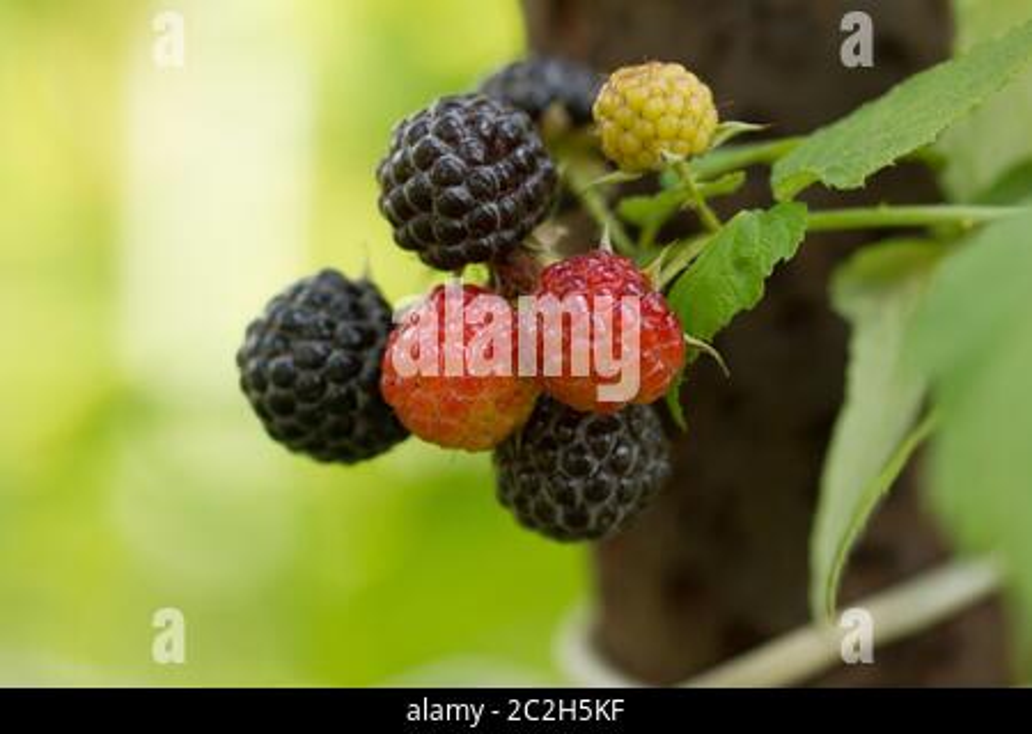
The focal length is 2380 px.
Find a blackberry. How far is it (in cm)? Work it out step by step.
Pixel: (322, 370)
Opposite edges: (308, 278), (335, 459)
Size in the image = √((335 - 308)² + (459 - 278)²) = 183 px
Physical size ≈ 1.5 cm
Depth = focal length × physical size / size in the image = 2380 × 1.5 / 183 = 19.5 cm
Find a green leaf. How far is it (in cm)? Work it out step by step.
Pixel: (870, 402)
Opposite edges: (829, 613), (902, 241)
Size in the image = √((902 - 829)² + (613 - 241)²) = 379 px
Physical size ≈ 3.4 cm
Depth = focal length × physical size / size in the image = 2380 × 3.4 / 379 = 21.4 cm
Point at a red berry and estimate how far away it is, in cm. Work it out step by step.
Pixel: (457, 370)
Opposite edges: (443, 287), (473, 450)
Size in the image = √((473 - 443)² + (450 - 287)²) = 166 px
Physical size ≈ 1.2 cm
Depth = focal length × physical size / size in the image = 2380 × 1.2 / 166 = 17.2 cm
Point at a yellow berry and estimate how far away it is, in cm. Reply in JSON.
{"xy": [654, 115], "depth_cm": 17.2}
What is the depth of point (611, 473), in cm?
18.3
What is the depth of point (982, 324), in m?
0.140
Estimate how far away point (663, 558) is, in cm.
24.3
